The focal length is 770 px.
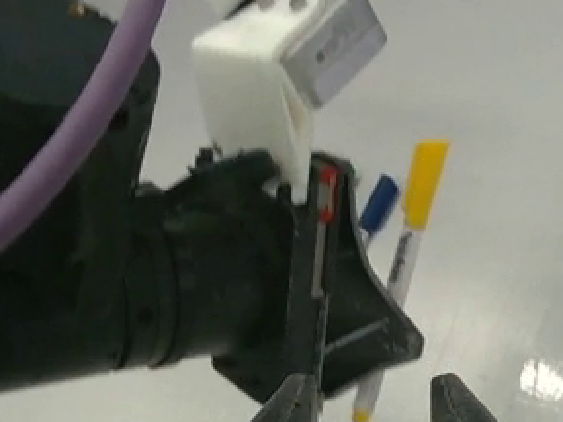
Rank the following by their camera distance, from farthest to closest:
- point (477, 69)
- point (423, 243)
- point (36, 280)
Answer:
point (477, 69) > point (423, 243) > point (36, 280)

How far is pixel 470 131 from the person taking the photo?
0.51 metres

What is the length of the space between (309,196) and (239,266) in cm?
3.4

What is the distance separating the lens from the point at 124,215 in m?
0.22

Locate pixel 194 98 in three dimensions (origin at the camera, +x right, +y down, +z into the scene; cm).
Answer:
(-6.7, -8.7, 63.9)

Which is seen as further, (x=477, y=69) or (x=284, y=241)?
(x=477, y=69)

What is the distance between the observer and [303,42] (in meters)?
0.26

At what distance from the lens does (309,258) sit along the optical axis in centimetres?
27.2

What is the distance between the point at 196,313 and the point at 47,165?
9.3 centimetres

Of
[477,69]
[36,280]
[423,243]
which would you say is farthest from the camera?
[477,69]

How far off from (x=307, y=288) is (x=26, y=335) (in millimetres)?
94

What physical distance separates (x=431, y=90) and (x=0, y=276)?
37.9 cm

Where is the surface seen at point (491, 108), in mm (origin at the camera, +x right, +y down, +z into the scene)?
(140, -68, 510)

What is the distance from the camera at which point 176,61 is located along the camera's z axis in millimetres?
675

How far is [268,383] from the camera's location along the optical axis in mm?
295

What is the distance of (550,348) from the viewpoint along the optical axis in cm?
39.9

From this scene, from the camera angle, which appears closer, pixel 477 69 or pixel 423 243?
pixel 423 243

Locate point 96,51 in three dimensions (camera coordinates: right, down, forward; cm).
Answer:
(-4.6, -4.0, 20.9)

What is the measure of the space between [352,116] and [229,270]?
31.1 cm

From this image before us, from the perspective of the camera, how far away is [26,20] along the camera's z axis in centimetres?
20.7

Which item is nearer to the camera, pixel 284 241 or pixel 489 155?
pixel 284 241

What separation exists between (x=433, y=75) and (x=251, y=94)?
0.31 m

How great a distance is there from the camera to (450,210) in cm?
47.7
